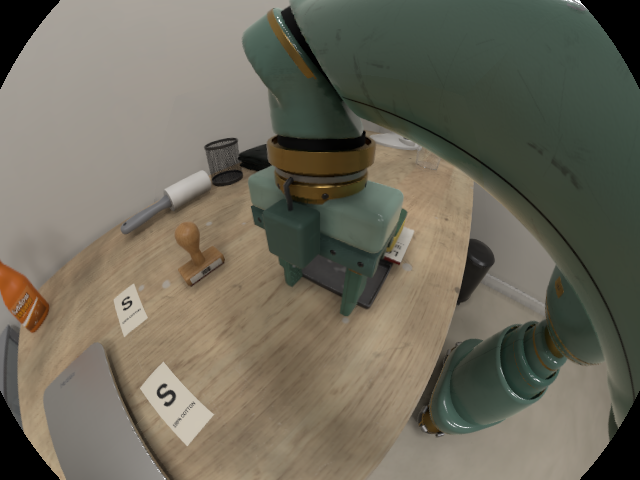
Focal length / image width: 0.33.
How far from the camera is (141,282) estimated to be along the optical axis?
22.9 cm

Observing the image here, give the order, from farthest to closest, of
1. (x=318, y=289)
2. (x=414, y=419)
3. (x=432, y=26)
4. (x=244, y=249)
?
(x=414, y=419), (x=244, y=249), (x=318, y=289), (x=432, y=26)

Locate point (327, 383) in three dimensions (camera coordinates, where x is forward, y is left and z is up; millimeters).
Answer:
(157, -7, -125)

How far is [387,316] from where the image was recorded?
0.209 metres

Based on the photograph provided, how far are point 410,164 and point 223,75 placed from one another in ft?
1.979

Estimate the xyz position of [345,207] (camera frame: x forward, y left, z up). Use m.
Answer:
(0.119, -0.014, 0.018)

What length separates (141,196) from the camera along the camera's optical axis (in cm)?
38.8

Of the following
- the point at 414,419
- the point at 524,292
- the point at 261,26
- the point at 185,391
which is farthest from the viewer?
the point at 524,292

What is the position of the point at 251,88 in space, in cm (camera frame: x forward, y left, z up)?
(49.8, 20.3, 45.0)

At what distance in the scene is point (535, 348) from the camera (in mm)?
316

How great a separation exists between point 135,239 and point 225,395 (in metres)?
0.346

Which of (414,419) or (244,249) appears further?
(414,419)

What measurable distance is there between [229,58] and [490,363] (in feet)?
3.870

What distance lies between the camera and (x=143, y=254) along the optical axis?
0.273 meters

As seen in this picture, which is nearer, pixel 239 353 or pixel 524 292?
pixel 239 353

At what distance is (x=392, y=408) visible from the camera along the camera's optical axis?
135mm

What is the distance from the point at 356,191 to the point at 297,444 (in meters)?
0.195

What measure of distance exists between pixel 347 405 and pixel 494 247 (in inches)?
60.81

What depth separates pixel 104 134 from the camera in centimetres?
24.6

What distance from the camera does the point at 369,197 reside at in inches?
4.91

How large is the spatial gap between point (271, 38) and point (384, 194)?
10.9 cm

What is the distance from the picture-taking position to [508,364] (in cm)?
37.8

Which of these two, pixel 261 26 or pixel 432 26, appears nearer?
pixel 432 26
